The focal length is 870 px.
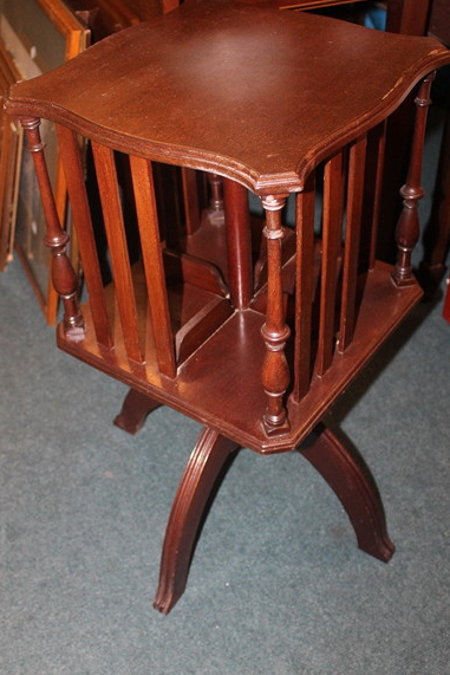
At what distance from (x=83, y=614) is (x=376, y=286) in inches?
29.8

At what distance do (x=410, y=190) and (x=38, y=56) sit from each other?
1.00 m

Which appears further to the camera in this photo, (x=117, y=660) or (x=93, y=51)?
(x=117, y=660)

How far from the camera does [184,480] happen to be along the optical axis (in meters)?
1.41

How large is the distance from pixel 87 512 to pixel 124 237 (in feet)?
2.35

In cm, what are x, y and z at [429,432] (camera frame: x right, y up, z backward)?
(42, -19, -177)

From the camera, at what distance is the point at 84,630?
59.1 inches

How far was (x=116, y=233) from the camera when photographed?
1.13 meters

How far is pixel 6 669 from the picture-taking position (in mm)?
1453

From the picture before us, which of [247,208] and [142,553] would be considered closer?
[247,208]

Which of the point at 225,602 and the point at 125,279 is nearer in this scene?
the point at 125,279

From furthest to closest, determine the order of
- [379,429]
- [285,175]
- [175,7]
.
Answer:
[379,429] > [175,7] > [285,175]

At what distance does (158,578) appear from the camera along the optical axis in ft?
5.12

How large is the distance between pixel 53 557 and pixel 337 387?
0.69 meters

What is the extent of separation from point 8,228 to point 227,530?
96cm

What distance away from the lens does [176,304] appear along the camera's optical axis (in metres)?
1.36

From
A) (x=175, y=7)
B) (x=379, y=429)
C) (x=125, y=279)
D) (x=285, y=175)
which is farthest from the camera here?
(x=379, y=429)

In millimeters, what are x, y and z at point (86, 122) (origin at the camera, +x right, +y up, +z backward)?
(-164, 256, -1034)

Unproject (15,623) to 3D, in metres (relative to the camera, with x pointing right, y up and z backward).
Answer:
(-0.36, -0.49, -1.51)

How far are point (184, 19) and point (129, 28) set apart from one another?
0.09 m

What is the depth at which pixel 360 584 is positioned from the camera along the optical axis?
5.08 ft

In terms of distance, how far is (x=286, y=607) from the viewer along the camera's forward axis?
5.00 feet

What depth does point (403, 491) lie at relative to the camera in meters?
1.68
